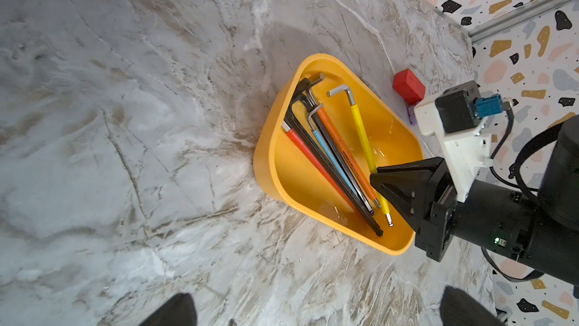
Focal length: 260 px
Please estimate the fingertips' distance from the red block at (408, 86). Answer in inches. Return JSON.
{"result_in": 16.3}
